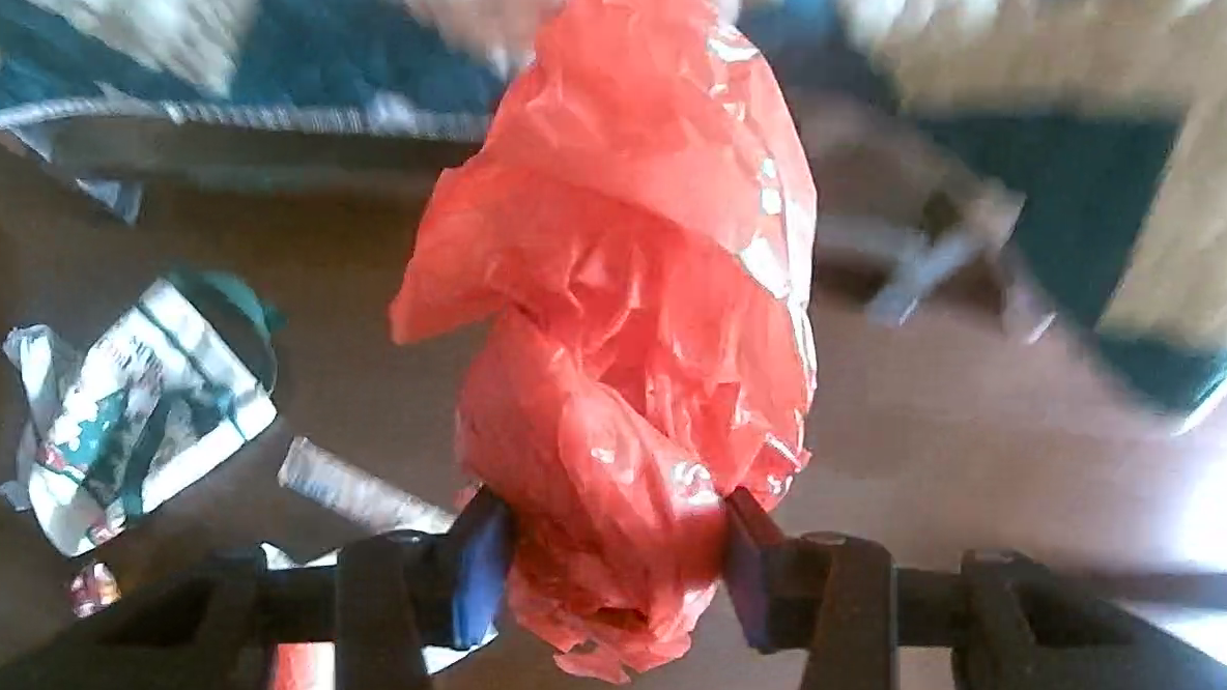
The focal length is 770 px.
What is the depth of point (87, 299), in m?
0.481
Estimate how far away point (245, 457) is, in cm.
45.6
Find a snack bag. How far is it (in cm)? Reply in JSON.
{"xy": [626, 229], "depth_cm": 11.4}
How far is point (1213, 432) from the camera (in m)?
0.497
